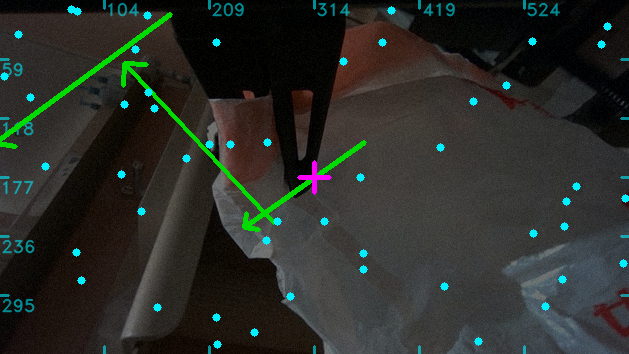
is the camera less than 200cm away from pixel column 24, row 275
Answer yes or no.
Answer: yes
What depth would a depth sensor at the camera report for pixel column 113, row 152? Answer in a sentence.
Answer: Pixel column 113, row 152 is at a depth of 99.9cm.
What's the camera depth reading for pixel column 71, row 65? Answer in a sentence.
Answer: Measured from the camera, pixel column 71, row 65 is 111.7cm away.
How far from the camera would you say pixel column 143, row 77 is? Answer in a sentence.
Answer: Pixel column 143, row 77 appears at a camera distance of 114.7cm.
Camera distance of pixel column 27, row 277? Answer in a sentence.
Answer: The camera is separated from pixel column 27, row 277 by 72.2cm.
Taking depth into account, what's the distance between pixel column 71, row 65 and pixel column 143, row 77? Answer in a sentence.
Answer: In the real scene, pixel column 71, row 65 and pixel column 143, row 77 are separated by 24.2cm, point to point.
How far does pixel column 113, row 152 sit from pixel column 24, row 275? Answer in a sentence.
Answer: The real-world distance between pixel column 24, row 275 and pixel column 113, row 152 is approximately 41.0cm.
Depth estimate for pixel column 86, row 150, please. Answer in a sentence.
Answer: Along the camera's viewing axis, pixel column 86, row 150 is 88.8cm out.
